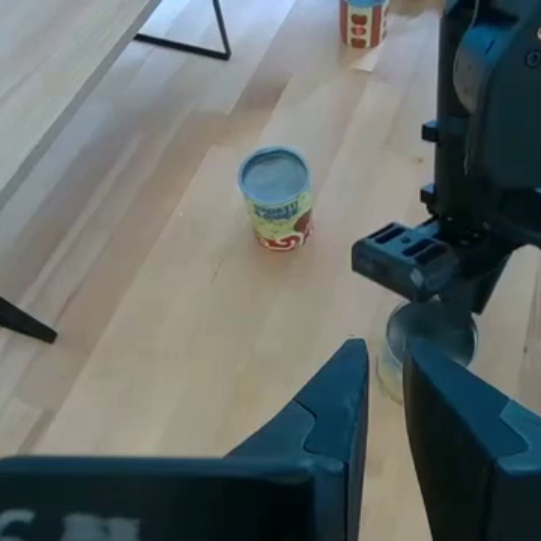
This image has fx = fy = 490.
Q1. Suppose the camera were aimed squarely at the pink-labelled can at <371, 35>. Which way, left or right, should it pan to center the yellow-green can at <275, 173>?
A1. left

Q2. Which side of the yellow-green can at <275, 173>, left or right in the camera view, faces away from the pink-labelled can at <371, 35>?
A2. left

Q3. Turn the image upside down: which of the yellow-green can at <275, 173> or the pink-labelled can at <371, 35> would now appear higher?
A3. the yellow-green can

